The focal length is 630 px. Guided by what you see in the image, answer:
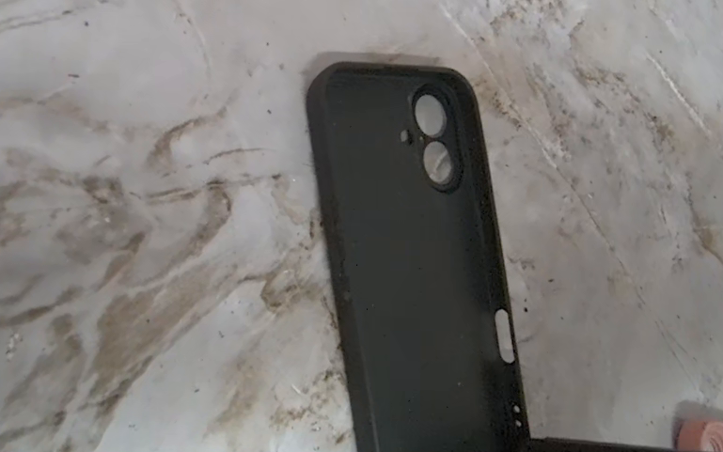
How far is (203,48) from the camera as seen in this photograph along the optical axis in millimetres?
197

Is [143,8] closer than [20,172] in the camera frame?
No

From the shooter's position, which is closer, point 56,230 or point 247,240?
point 56,230

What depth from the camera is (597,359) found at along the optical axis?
30.1 centimetres

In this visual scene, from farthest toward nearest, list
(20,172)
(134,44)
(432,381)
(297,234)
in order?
1. (432,381)
2. (297,234)
3. (134,44)
4. (20,172)

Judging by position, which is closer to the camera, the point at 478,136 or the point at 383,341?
the point at 383,341

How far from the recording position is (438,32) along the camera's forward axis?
0.893 feet

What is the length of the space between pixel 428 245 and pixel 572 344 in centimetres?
9.1

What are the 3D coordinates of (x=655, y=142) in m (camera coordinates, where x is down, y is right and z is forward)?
(-0.041, 0.151, 0.369)

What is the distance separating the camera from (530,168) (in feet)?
0.970

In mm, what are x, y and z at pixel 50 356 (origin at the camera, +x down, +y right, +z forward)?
(32, -80, 152)

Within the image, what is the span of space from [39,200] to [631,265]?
10.88 inches

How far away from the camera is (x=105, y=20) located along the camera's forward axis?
17.7 centimetres

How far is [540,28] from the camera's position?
1.047 ft

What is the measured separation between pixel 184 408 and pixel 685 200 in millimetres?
307

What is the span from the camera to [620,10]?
0.370 meters

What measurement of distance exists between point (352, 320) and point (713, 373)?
0.242 m

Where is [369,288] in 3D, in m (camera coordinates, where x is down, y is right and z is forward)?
(0.020, 0.001, 0.220)

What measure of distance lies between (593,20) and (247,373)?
26.2 centimetres

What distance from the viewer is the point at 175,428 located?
17.0cm

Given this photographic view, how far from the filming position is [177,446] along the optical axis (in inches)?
6.69

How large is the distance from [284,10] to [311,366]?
0.114 meters

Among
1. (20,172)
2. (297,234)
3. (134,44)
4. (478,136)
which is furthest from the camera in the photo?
(478,136)
